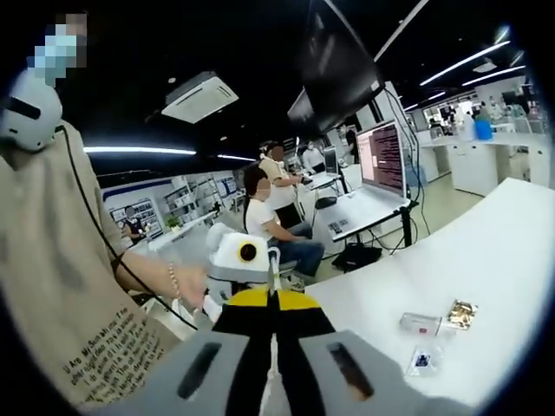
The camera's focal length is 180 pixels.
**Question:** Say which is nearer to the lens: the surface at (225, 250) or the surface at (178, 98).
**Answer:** Pretty sure it's the surface at (225, 250).

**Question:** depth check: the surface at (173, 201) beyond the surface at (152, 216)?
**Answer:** Yes.

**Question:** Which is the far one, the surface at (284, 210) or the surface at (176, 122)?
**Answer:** The surface at (176, 122) is farther.

